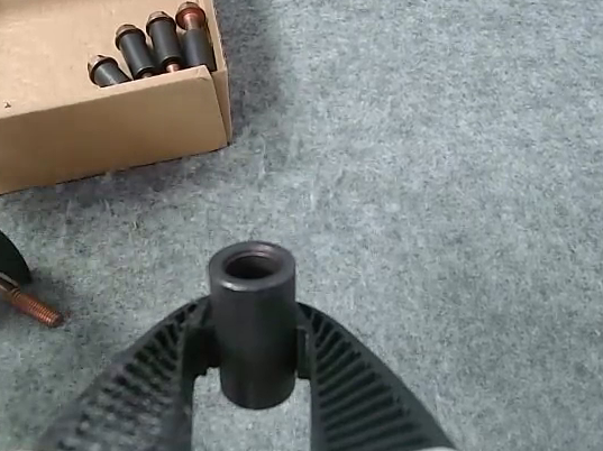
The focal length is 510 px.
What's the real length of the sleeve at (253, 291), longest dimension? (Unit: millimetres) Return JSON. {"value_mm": 42}
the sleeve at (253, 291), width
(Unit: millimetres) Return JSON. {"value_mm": 20}
